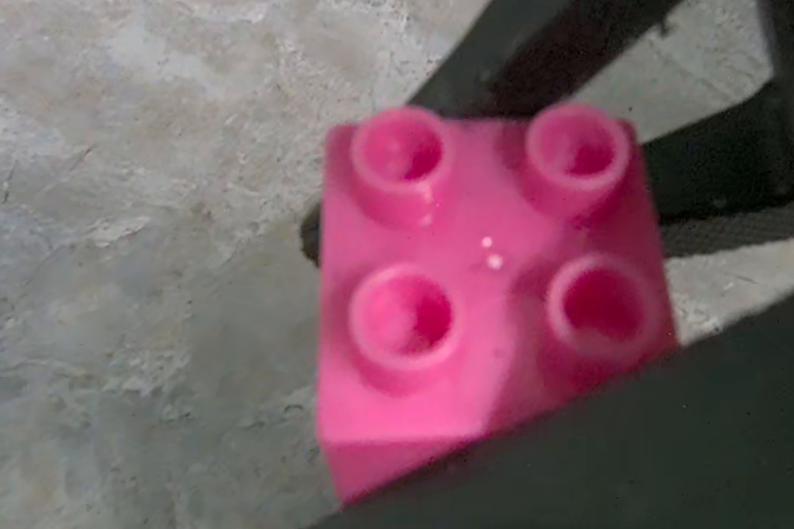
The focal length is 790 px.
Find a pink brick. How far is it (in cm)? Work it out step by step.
Location: (496, 299)
Edge pixels: (321, 314), (661, 255)
Apparent size = sqrt((661 - 321)^2 + (314 - 255)^2) = 345 px
Physical size: about 3.0 cm
Distance = focal length * physical size / apparent size = 790 * 3.0 / 345 = 6.9 cm
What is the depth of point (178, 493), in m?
0.17
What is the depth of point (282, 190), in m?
0.21
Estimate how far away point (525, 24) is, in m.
0.07
